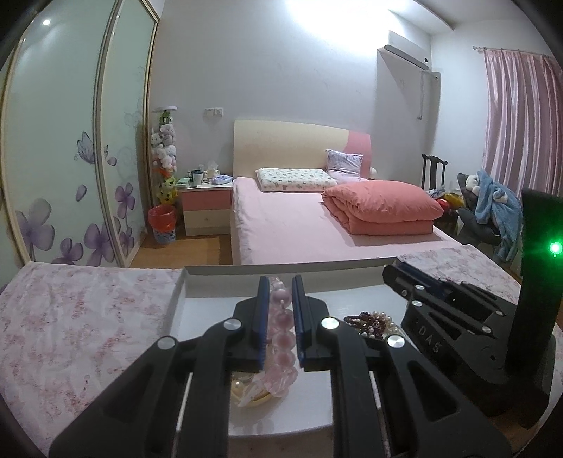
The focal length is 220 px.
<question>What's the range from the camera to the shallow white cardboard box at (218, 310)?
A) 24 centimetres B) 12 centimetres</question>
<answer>A) 24 centimetres</answer>
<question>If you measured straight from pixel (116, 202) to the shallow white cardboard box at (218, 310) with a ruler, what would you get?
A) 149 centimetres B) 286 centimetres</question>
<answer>A) 149 centimetres</answer>
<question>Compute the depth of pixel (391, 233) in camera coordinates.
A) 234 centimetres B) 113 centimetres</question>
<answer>B) 113 centimetres</answer>
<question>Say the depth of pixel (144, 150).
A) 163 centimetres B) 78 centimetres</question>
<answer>A) 163 centimetres</answer>
